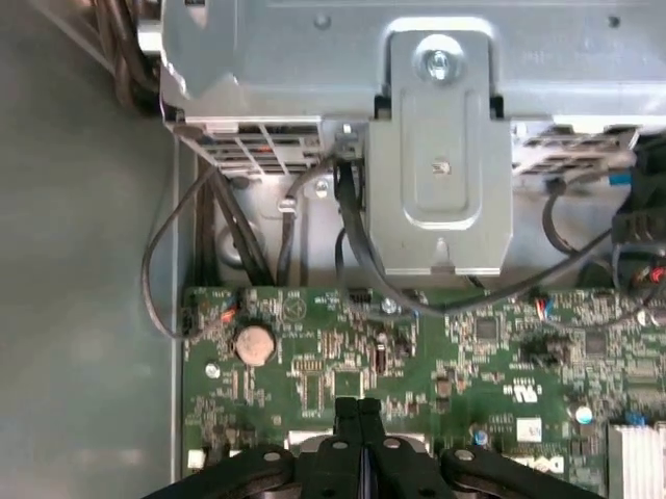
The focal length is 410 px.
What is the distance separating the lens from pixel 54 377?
12.6 centimetres

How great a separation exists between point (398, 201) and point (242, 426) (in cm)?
15.3

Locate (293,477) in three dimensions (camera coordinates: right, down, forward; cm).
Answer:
(-0.9, 5.7, 10.4)

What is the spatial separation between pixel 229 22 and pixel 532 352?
0.207 m

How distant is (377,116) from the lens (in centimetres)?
14.4

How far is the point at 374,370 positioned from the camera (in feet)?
0.718

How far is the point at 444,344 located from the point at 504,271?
0.055 metres

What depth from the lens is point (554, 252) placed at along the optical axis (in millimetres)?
232

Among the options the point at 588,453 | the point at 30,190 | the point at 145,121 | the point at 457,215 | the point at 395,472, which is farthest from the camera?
the point at 588,453

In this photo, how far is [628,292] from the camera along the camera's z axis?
21.1cm

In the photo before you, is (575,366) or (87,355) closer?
(87,355)

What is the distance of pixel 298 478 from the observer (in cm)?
10.3

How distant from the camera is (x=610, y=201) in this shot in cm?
23.5

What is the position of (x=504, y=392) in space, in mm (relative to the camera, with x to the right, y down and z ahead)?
(92, 73, 218)

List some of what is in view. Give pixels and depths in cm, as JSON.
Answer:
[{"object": "coin battery", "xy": [252, 344], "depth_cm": 21.5}]

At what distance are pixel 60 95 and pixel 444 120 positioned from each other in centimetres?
12.5

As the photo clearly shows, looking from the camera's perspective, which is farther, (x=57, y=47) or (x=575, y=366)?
(x=575, y=366)

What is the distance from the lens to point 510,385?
21.8 cm
